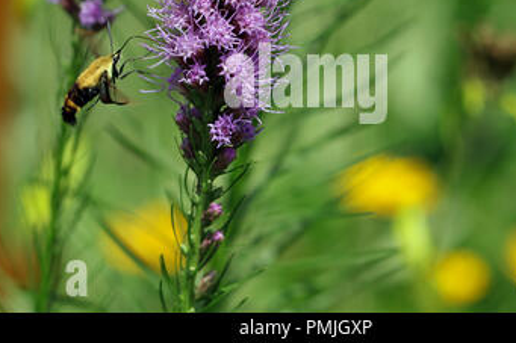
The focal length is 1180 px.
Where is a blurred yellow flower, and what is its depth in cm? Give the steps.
Location: (389, 186)
Edge pixels: (342, 186), (438, 185)
Apparent span = sqrt((438 - 342)^2 + (186 - 185)^2) = 96 px
Actual span: about 5.0 cm
Distance = focal length * actual span / apparent span = 1180 * 5.0 / 96 = 61.5 cm
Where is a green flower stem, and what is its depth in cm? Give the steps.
Location: (58, 203)
Edge pixels: (43, 312), (76, 37)
Apparent span = sqrt((76 - 43)^2 + (312 - 37)^2) = 277 px
Actual span: about 9.7 cm
Distance = focal length * actual span / apparent span = 1180 * 9.7 / 277 = 41.3 cm
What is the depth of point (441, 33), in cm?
80.2
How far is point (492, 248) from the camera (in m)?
0.670
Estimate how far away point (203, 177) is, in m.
0.357
